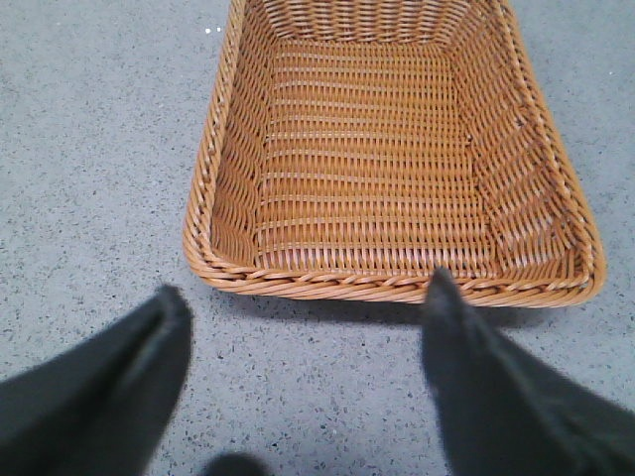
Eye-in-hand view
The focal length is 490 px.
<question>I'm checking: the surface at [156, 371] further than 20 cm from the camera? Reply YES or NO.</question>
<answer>NO</answer>
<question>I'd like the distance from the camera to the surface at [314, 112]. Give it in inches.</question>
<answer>Depth: 16.4 in.</answer>
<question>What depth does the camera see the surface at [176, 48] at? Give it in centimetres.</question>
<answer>Looks like 48.2 cm.</answer>
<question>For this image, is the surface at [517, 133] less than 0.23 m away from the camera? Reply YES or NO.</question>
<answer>NO</answer>
